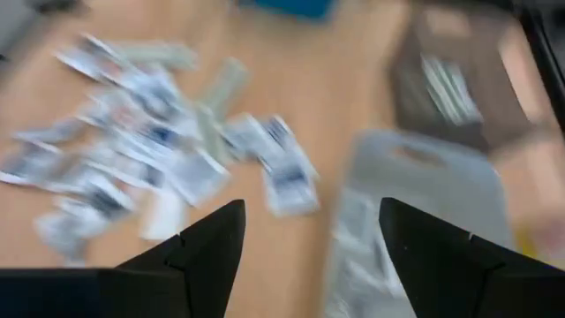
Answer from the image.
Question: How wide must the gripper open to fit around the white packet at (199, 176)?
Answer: 5.6 cm or so.

